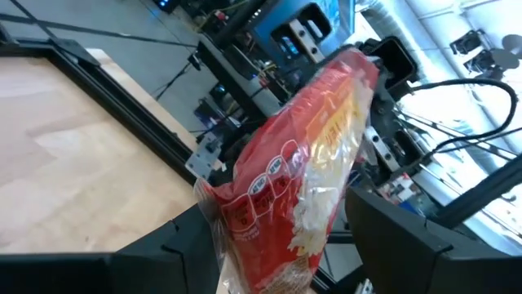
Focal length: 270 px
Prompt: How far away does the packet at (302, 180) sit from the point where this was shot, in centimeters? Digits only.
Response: 9.4

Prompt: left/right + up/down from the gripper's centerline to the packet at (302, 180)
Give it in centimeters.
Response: 0.4 right / 1.3 up

